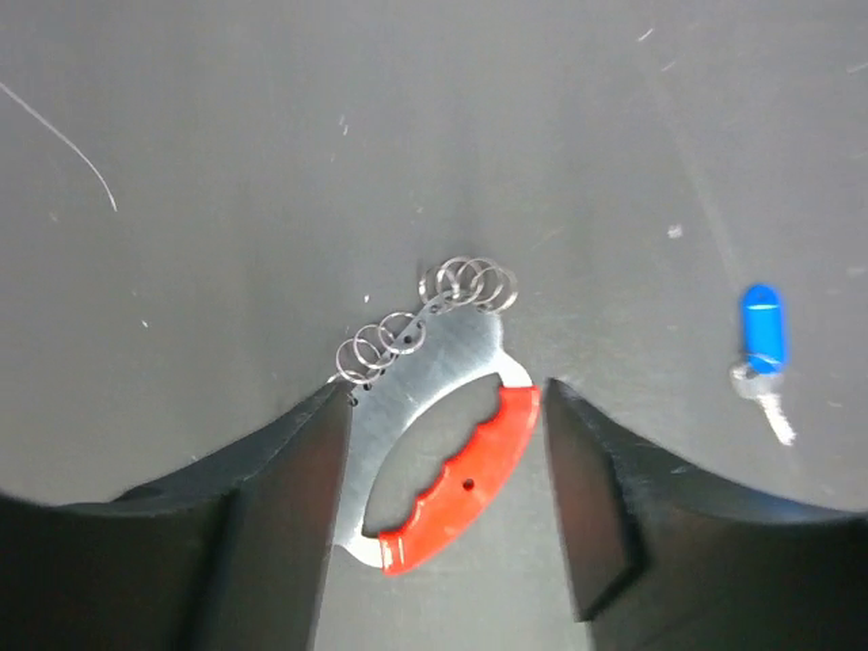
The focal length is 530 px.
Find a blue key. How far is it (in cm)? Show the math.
Location: (764, 322)
Endpoints: (761, 284), (768, 374)
Size in pixels = sqrt((768 - 761)^2 + (374 - 284)^2) = 90 px
Real size: about 5.0 cm
Distance from the camera = focal length * real size / size in pixels = 530 * 5.0 / 90 = 29.4 cm
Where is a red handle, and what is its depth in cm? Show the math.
Location: (471, 478)
Endpoints: (388, 574), (539, 391)
Size in pixels = sqrt((539 - 388)^2 + (574 - 391)^2) = 237 px
Real size: about 12.0 cm
Distance from the camera = focal length * real size / size in pixels = 530 * 12.0 / 237 = 26.8 cm
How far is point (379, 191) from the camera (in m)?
0.267
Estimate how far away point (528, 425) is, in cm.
27.3
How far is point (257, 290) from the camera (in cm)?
25.9
